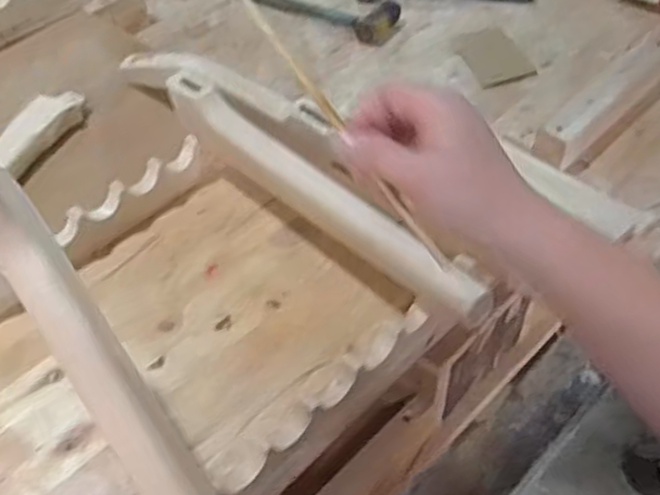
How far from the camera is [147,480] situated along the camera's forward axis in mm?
388

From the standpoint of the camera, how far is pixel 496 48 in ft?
4.15

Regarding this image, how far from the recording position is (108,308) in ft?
2.19

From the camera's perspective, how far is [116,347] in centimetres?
43.6

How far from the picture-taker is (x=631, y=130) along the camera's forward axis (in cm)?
108.3

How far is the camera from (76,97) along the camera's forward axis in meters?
0.93

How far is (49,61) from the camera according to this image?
995 millimetres

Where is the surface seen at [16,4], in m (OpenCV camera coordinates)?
(-0.454, -0.343, 1.061)

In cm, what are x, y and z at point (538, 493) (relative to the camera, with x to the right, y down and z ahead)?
(44.8, 53.1, 146.8)

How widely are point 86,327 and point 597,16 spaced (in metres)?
1.16

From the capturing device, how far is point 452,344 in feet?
2.19

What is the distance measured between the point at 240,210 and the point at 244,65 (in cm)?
56.2

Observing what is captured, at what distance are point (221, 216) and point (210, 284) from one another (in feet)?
0.34

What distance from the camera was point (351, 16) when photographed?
1321 millimetres

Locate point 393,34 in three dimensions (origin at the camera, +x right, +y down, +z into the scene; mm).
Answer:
(109, -363, 1300)

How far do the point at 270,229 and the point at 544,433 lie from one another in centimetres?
37.5

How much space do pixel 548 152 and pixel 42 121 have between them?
681mm
